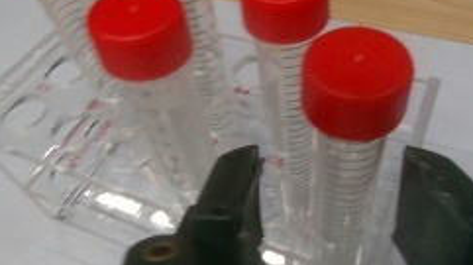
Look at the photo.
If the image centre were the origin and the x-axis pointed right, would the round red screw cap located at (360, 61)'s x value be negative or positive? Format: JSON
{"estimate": "positive"}
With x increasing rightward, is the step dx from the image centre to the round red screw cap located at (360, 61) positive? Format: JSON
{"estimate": "yes"}
